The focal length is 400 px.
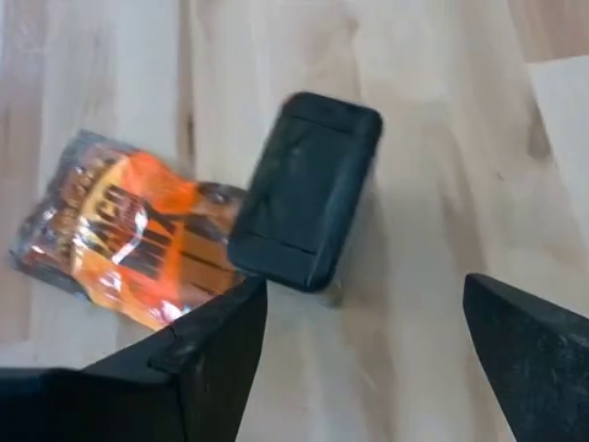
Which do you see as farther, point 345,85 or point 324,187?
point 345,85

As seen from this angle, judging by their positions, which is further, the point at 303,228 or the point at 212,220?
the point at 212,220

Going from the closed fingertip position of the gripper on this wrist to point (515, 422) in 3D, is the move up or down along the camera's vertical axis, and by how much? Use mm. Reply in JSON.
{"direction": "down", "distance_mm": 22}

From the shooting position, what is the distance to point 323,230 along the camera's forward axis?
0.11 metres

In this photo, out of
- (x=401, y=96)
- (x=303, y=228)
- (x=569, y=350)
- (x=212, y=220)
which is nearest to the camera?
(x=569, y=350)

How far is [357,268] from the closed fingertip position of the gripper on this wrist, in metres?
0.08

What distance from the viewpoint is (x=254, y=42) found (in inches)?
8.78

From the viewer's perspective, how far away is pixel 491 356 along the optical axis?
88 millimetres

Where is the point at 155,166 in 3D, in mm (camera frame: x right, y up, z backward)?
(-68, 27, -201)

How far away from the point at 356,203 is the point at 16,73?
0.766ft

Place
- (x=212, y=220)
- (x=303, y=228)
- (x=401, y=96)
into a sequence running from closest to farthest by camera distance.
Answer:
(x=303, y=228)
(x=212, y=220)
(x=401, y=96)

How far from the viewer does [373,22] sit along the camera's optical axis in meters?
0.22

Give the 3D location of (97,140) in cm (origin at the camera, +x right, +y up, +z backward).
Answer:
(-10.5, 4.3, -22.0)

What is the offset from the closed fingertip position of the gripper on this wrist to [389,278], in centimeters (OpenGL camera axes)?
(2.6, -0.7, -7.4)

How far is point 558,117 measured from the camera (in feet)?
0.62

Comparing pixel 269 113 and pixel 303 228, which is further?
pixel 269 113

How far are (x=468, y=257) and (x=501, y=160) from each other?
52 mm

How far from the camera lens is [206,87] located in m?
0.22

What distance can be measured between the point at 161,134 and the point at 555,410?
20.6 centimetres

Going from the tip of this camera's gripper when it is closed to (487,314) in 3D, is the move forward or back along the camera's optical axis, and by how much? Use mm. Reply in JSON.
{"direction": "back", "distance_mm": 20}

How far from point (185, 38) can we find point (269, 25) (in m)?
0.05

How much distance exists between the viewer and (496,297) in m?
0.08

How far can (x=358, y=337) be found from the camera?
178mm

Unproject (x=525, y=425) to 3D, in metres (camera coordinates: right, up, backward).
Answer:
(0.046, -0.041, -0.075)

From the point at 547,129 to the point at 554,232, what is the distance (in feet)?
0.17

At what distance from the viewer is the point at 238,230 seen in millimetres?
111

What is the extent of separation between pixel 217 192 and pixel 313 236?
0.312 ft
